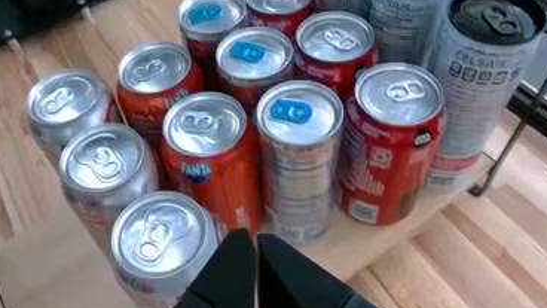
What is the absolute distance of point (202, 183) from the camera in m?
0.305

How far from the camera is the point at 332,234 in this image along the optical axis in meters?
0.394

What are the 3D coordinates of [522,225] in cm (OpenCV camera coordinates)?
(21.6, 6.3, 44.5)

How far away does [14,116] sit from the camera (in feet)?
1.797

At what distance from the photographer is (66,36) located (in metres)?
0.637

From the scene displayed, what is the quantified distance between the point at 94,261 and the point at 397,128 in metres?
0.259

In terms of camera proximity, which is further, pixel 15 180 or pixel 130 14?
pixel 130 14

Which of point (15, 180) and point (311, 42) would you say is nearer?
point (311, 42)

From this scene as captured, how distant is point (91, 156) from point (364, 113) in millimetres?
174

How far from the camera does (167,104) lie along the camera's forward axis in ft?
1.088

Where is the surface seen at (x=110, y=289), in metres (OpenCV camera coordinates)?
(-0.130, 0.108, 0.369)

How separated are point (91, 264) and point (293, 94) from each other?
0.220m

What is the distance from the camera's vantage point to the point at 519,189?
46.8cm

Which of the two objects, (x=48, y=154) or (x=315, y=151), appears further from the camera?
(x=48, y=154)

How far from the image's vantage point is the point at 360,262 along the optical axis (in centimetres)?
38.2

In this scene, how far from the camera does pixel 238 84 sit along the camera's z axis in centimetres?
32.0

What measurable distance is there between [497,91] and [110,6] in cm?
54.0
